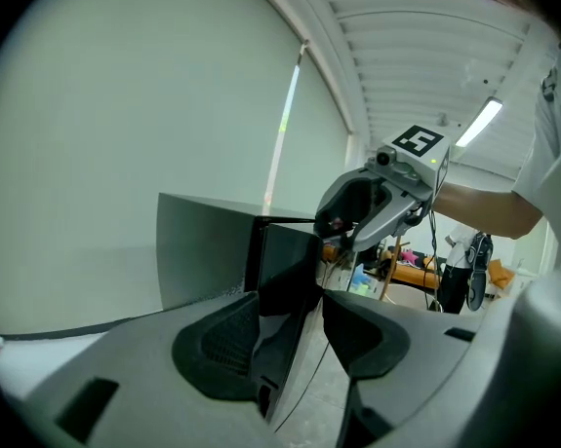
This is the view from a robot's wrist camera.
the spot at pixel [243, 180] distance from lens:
79 centimeters
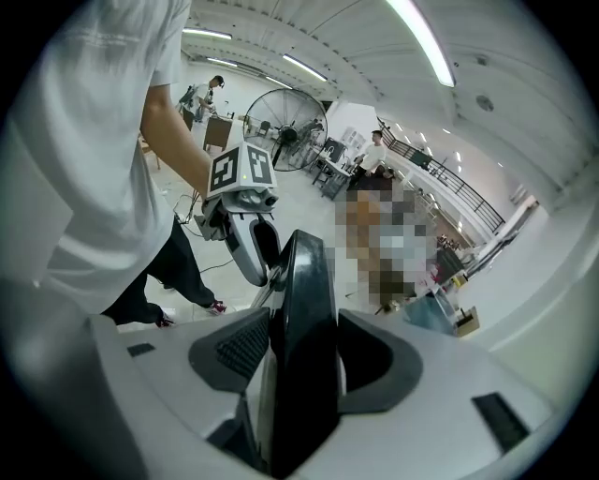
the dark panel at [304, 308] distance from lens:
11 centimeters
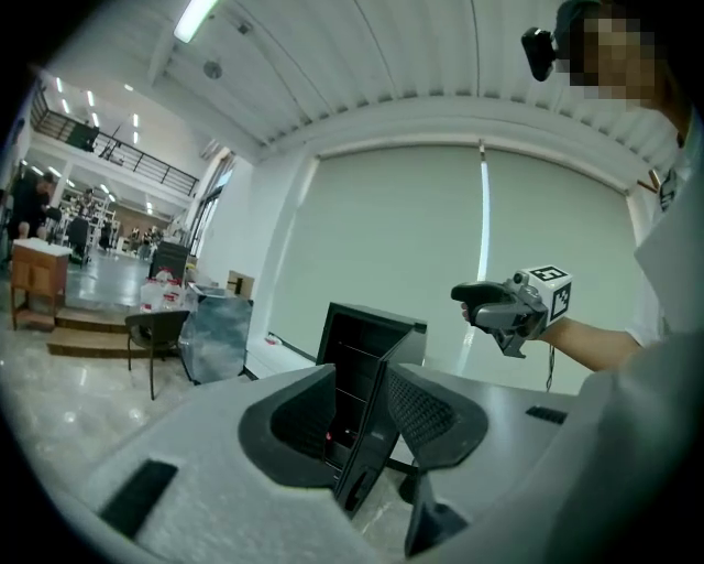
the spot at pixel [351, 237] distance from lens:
136 centimeters
